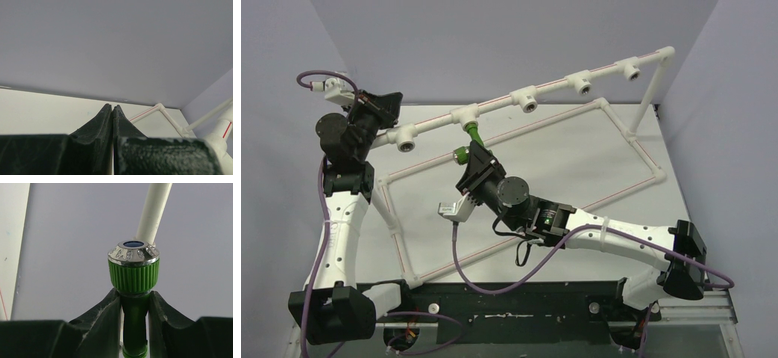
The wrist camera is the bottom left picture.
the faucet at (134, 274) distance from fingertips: 51 millimetres
